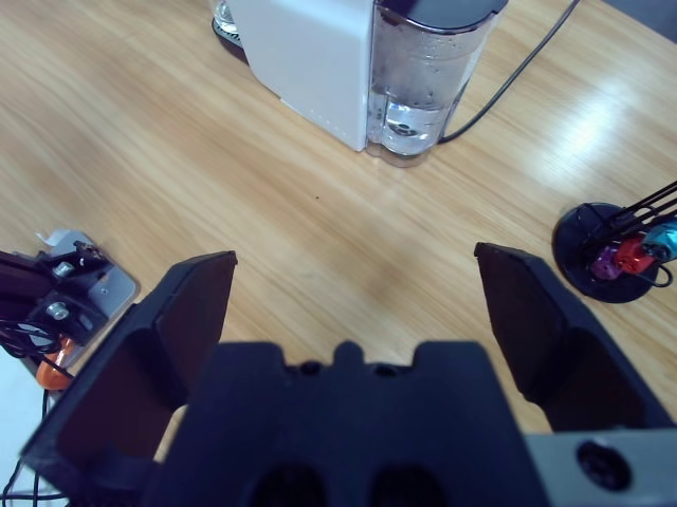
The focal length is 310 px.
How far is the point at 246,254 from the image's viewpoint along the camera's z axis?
1.116ft

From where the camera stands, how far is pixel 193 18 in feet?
1.408

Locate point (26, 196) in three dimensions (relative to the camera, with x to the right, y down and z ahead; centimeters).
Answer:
(-38.1, -8.6, 36.2)

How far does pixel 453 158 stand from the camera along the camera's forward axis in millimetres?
367

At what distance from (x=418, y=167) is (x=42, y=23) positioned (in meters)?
0.599

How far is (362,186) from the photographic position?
0.360 meters

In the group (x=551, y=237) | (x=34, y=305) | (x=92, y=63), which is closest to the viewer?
(x=34, y=305)

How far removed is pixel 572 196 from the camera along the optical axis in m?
0.352

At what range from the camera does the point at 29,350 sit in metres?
0.276

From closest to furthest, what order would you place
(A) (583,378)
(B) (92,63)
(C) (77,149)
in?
(A) (583,378)
(C) (77,149)
(B) (92,63)

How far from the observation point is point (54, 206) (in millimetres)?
358

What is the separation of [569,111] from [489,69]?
0.367ft

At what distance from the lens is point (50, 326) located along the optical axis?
0.288m

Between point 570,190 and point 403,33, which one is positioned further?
point 570,190

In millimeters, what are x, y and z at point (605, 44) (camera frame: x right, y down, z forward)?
(347, -302, 406)

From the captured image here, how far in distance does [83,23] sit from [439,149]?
1.773ft

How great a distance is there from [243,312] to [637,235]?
36.8 cm

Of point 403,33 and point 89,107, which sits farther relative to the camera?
point 89,107

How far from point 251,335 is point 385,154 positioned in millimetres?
245

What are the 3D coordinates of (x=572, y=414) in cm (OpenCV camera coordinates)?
(5.3, 3.4, 7.3)

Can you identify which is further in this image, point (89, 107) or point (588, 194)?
point (89, 107)

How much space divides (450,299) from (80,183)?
0.443m

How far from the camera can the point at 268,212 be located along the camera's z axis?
13.88 inches
